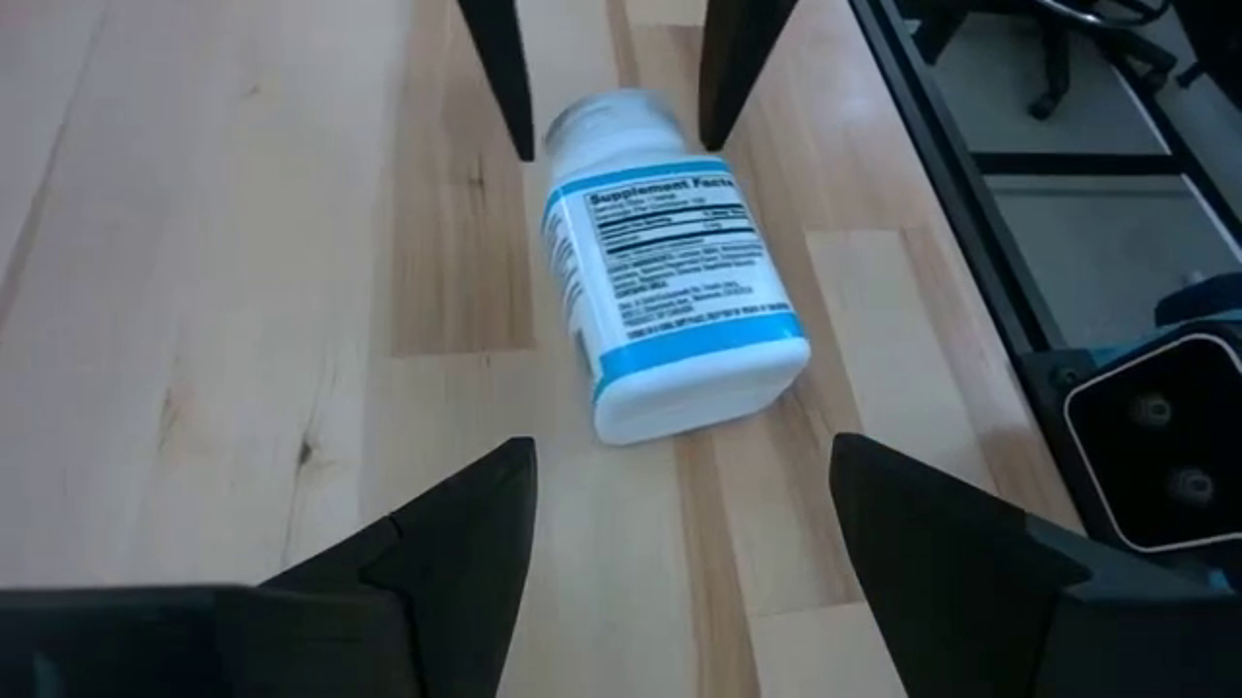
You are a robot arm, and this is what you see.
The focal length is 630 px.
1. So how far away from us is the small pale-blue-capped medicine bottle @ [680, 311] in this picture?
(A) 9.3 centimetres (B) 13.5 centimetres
B
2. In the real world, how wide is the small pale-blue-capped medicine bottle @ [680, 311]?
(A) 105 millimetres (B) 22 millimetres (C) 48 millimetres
C
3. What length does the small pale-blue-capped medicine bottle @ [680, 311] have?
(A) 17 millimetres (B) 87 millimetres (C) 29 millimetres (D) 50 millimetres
B
